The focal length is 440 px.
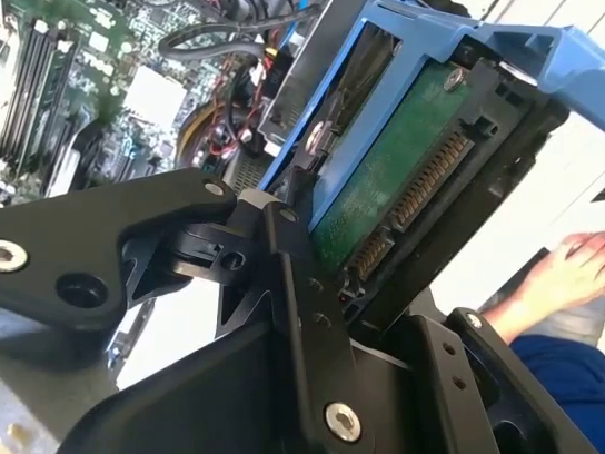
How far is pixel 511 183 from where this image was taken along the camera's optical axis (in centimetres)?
9.1

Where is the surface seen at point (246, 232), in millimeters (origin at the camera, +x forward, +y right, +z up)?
(110, -14, -1)

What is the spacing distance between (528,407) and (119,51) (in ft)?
1.31

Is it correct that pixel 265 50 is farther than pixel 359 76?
Yes

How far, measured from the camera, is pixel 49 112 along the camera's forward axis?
0.40m

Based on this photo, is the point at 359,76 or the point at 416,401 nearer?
the point at 416,401

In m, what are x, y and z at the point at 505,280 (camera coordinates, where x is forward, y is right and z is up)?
(0.536, 0.250, -0.067)

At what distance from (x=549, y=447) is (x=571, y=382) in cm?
83.1

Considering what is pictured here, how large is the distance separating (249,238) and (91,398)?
0.169 ft

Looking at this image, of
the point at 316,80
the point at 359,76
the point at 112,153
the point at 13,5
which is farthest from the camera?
the point at 112,153

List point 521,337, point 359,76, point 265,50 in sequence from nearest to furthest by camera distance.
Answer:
point 359,76, point 265,50, point 521,337

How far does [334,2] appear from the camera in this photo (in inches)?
9.82

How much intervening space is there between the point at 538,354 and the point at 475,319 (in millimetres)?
843

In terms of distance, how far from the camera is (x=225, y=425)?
0.07 metres

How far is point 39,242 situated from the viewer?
71 millimetres

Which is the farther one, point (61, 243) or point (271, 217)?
point (271, 217)

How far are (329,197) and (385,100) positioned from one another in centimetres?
3.1

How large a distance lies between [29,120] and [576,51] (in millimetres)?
437

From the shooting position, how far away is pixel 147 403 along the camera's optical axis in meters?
0.06

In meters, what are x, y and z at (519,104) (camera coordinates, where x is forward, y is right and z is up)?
(0.086, 0.043, 0.024)

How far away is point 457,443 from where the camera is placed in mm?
75

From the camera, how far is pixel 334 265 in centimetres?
11.5

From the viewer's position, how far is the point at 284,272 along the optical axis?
9.1cm
